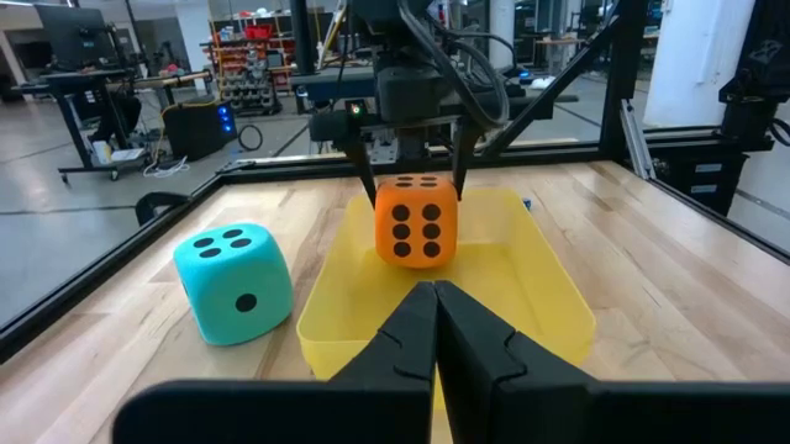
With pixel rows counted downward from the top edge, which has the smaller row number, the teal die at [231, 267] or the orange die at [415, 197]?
the orange die
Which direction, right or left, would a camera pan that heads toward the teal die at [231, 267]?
left
